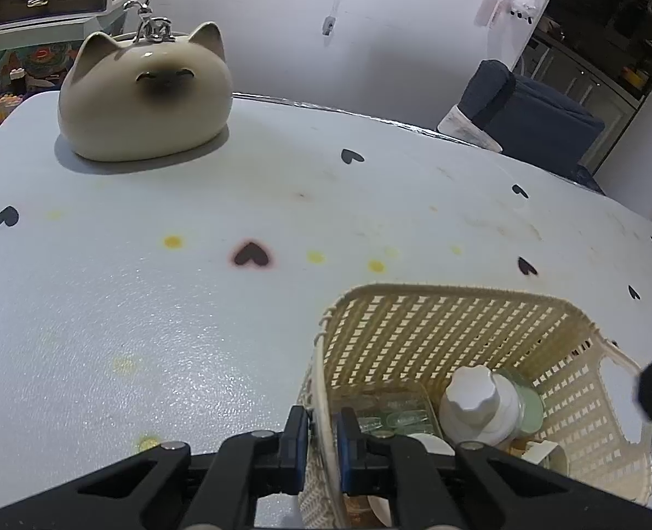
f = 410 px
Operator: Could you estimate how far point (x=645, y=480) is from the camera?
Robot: 15.2 centimeters
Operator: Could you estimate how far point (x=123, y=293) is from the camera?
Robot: 25.4 centimeters
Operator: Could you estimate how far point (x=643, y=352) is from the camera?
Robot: 38.7 centimeters
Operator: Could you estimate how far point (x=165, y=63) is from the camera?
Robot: 30.7 centimeters
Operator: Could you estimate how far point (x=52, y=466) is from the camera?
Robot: 16.5 centimeters
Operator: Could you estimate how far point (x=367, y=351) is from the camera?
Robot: 20.4 centimeters
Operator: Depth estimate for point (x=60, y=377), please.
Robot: 20.1 centimeters
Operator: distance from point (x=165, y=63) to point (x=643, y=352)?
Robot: 60.4 centimeters
